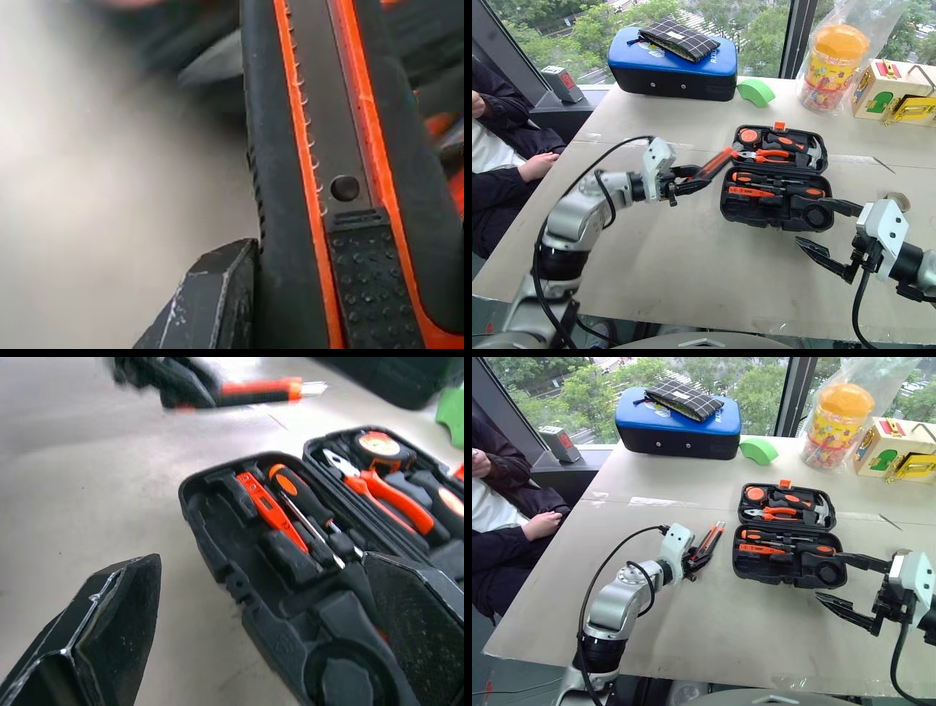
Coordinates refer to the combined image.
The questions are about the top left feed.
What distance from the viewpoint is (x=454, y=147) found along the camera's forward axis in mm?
195

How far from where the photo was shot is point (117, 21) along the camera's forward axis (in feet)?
0.737

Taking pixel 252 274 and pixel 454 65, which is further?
pixel 454 65

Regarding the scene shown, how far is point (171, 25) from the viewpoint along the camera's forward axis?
0.221m

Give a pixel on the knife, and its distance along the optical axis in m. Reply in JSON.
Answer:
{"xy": [343, 166], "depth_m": 0.102}

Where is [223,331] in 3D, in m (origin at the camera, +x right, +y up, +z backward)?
(-0.001, -0.020, -0.067)

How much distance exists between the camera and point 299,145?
0.106 metres

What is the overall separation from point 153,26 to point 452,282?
0.167 meters

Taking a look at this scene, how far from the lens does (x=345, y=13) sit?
0.415ft

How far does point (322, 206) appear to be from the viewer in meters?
0.097

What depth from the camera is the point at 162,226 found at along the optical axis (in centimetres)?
18.4

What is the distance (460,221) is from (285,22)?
62 millimetres

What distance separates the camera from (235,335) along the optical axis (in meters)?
0.070

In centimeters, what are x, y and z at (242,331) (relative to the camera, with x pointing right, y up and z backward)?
(0.2, -2.2, -7.5)

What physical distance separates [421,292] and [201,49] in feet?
0.503

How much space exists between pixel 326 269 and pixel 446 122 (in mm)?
140

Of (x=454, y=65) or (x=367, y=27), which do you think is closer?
(x=367, y=27)
